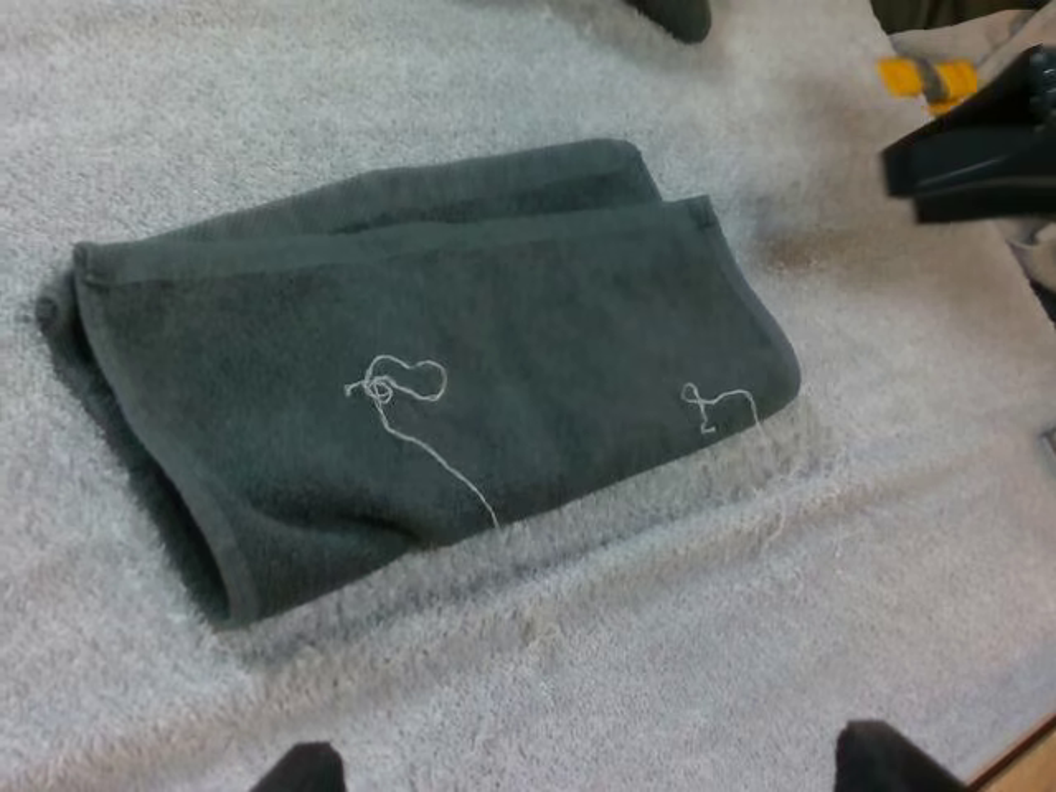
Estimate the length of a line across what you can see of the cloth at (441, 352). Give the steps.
Actual span ≈ 13.4 cm
Edges: (374, 173), (506, 522)
Apparent span = √((506 − 374)² + (522 − 173)²) = 373 px
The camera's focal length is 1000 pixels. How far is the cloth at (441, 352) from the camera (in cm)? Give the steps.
Distance = focal length × actual span ÷ apparent span = 1000 × 13.4 ÷ 373 = 35.9 cm
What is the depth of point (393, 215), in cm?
35.6
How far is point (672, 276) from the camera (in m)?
0.423
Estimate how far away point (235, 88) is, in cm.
34.7
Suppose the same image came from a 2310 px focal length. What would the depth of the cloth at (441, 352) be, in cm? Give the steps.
Distance = focal length × actual span ÷ apparent span = 2310 × 13.4 ÷ 373 = 83.0 cm
